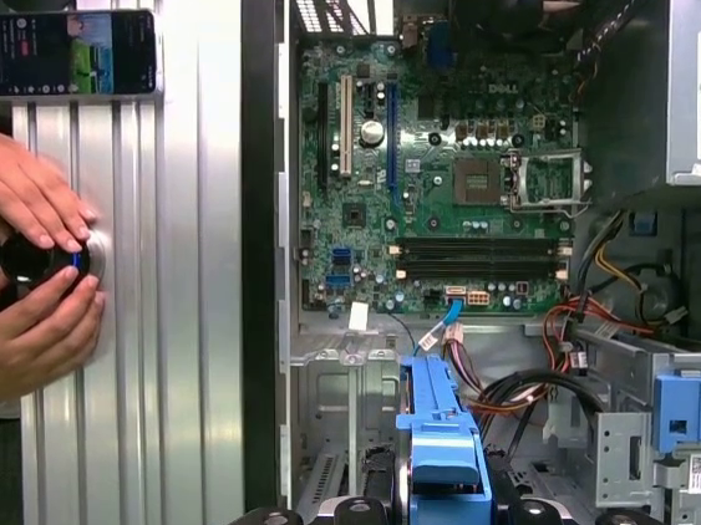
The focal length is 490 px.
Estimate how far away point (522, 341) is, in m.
0.46
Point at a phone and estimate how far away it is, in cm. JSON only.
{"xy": [59, 54], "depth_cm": 44.0}
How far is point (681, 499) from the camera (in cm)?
30.8
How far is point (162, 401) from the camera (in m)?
0.47
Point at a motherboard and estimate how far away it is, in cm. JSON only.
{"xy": [441, 176], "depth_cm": 44.0}
